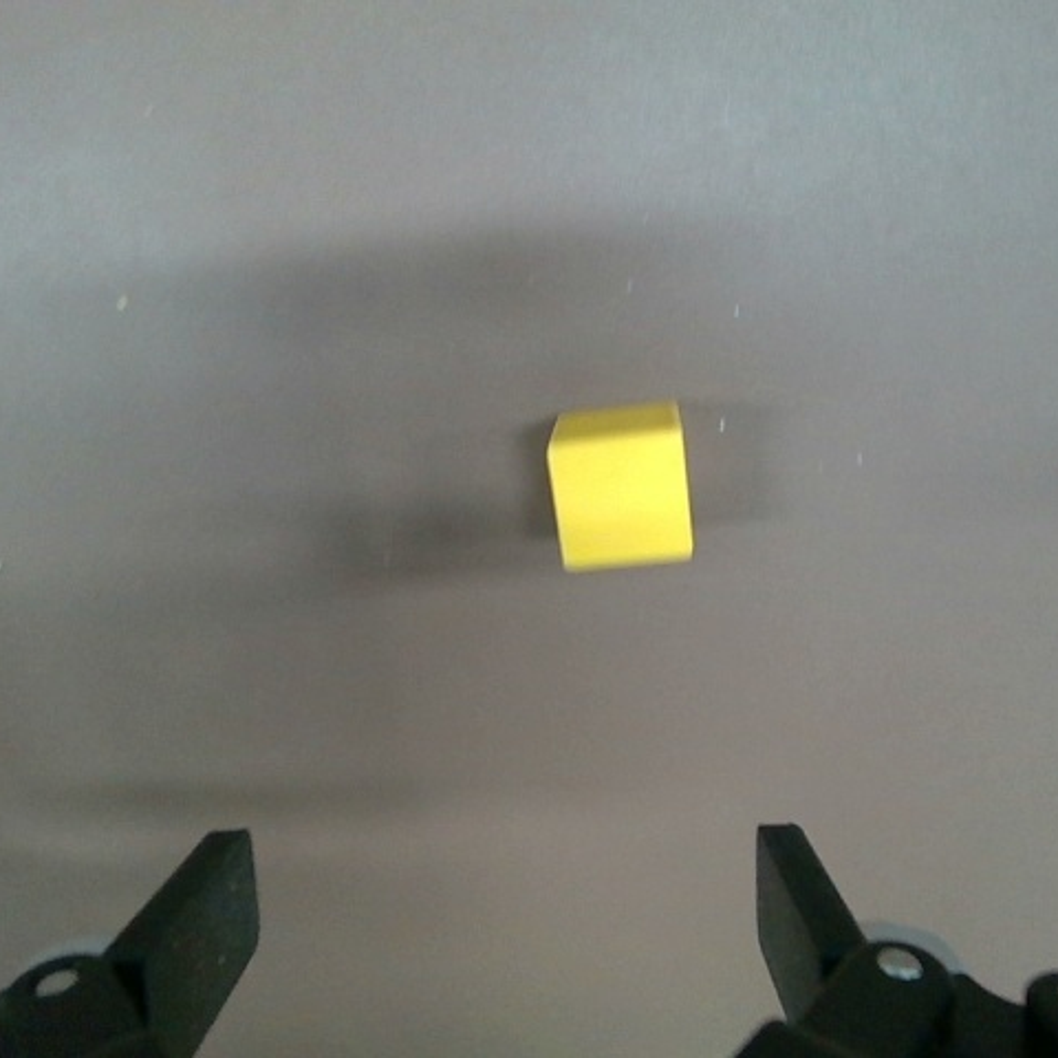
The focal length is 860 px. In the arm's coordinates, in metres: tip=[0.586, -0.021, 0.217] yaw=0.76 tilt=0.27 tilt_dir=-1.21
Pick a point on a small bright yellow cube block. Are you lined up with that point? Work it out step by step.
Small bright yellow cube block: at (613, 457)
Spot straight below the gripper: (579, 522)
Gap right in the image: about 0.013 m
Gap up in the image: about 0.026 m
Image right, in the arm's axes = (cos(yaw), sin(yaw)) = (cos(0.76), sin(0.76)) = (0.725, 0.689)
Image up, in the arm's axes = (-sin(yaw), cos(yaw)) = (-0.689, 0.725)
Move = gap right * image right + gap up * image up = 0.013 * (0.725, 0.689) + 0.026 * (-0.689, 0.725) = (-0.008, 0.028) m
Goal = tip + move = (0.586, -0.021) + (-0.008, 0.028) = (0.578, 0.007) m
Length of the move = sqrt((-0.008)^2 + 0.028^2) = 0.029 m
Lined up (within 0.02 m)? 0.029 >= 0.02, so no
